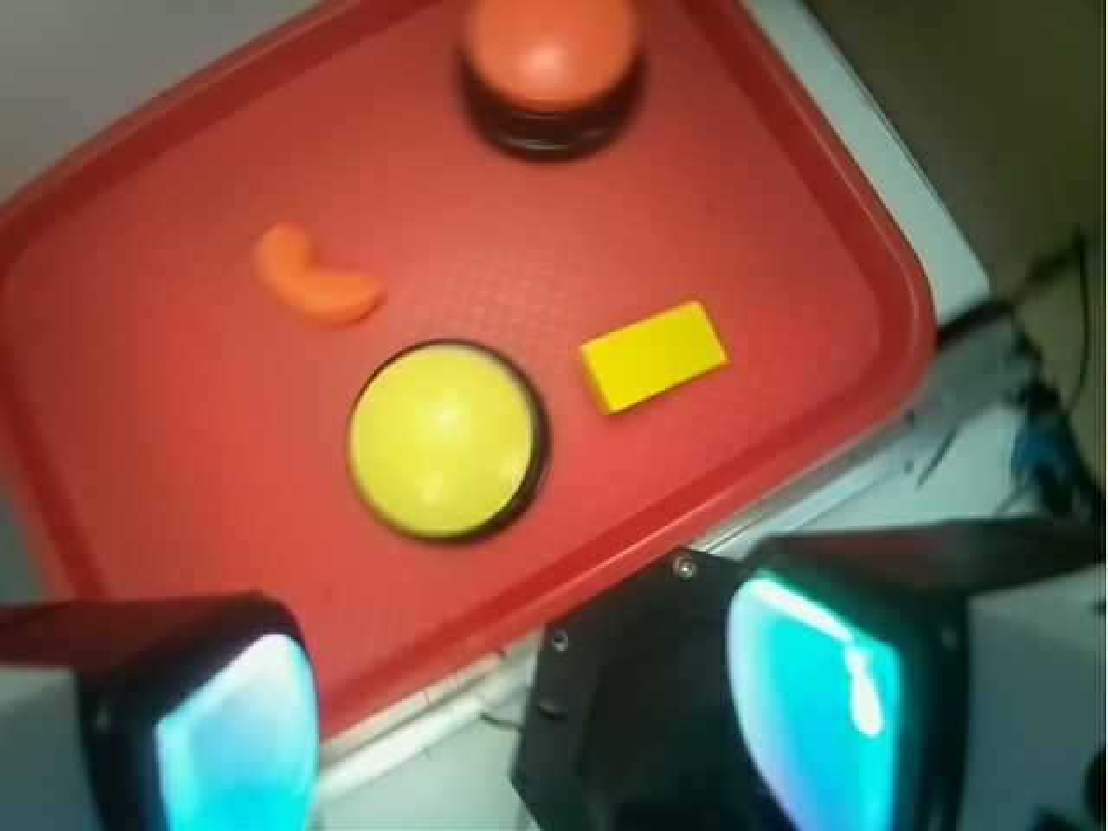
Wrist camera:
Prompt: Distance of the orange half-disc slice from the lens? A rough figure will do. Use a full sentence.
Response: The camera sees the orange half-disc slice at a depth of 26 centimeters.

Prompt: I need the width of the small yellow wedge block. A rough figure will do. Use a full sentence.
Response: The estimated width of the small yellow wedge block is 3 centimeters.

Prompt: The black box or the small yellow wedge block, which one's closer? Use a full sentence.
Response: Between the small yellow wedge block and the black box, the one more in the foreground is the black box.

Prompt: Report the depth value at the yellow button at 445,438. A rough figure will do. Use a full sentence.
Response: The yellow button at 445,438 appears at a camera distance of 23 centimeters.

Prompt: I'm about to grab the yellow button at 445,438. How wide is it? A rough figure will do. Tell me briefly.
Response: The yellow button at 445,438 has a width of 8 centimeters.

